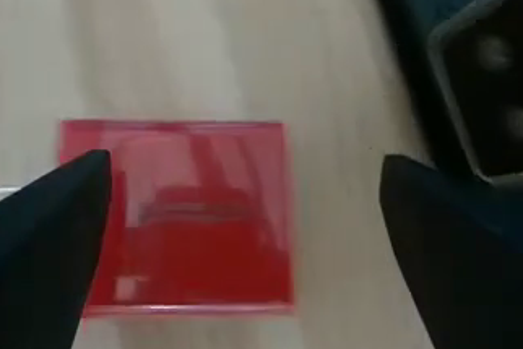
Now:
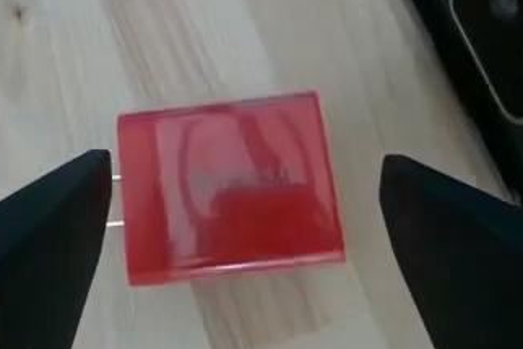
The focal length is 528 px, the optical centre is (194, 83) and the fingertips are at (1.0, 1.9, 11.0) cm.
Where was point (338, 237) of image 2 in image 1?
[288, 287]
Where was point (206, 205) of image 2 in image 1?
[146, 233]
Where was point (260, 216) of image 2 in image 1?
[204, 252]
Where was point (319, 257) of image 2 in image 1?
[265, 306]
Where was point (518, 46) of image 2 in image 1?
[502, 102]
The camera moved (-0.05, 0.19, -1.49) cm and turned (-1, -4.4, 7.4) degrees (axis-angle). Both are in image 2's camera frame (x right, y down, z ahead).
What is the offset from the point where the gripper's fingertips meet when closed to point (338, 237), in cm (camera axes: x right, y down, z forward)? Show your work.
Same point in image 1: (288, 287)
Lens distortion: small
Corrected for the turn = (288, 287) rotated by (1, 4.4, -7.4) degrees = (355, 264)
Shift in y = 264 - 237 = 27 px
Pixels from centre = 264 - 83 = 181 px
Depth = (focal length · move down - pixels from centre · move ahead) / shift = (528 · 0.19 - 181 · (-1.49)) / 27 = (100.32 - (-269.69)) / 27 = 370.01 / 27 = 13.7 cm
Right of the camera = (x - centre x) · depth / focal length = (338 - 194) · 13.7 / 528 = 3.7 cm
Down from the camera = (y - centre y) · depth / focal length = (237 - 83) · 13.7 / 528 = 4.0 cm
From the fingertips = (right, down, depth) - fingertips = (3.7, 4.0, 13.7) - (1.0, 1.9, 11.0) = (2.7, 2.1, 2.7) cm
Would the fingertips close on that exact spot? no
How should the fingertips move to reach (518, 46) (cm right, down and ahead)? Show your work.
Same point in image 1: (502, 102)
Lens distortion: small
Corrected for the turn = (502, 102) rotated by (1, 4.4, -7.4) degrees = (558, 49)
Shift in x = 558 - 518 = 40 px
Pixels from centre = 558 - 194 = 364 px
Depth = (focal length · move right - pixels from centre · move ahead) / shift = (528 · (-0.05) - 364 · (-1.49)) / 40 = (-26.4 - (-542.36)) / 40 = 515.96 / 40 = 12.9 cm
Right of the camera = (x - centre x) · depth / focal length = (518 - 194) · 12.9 / 528 = 7.9 cm
Down from the camera = (y - centre y) · depth / focal length = (46 - 83) · 12.9 / 528 = -0.9 cm
From the fingertips = (right, down, depth) - fingertips = (7.9, -0.9, 12.9) - (1.0, 1.9, 11.0) = (6.9, -2.8, 1.9) cm
Would the fingertips close on that exact spot? no
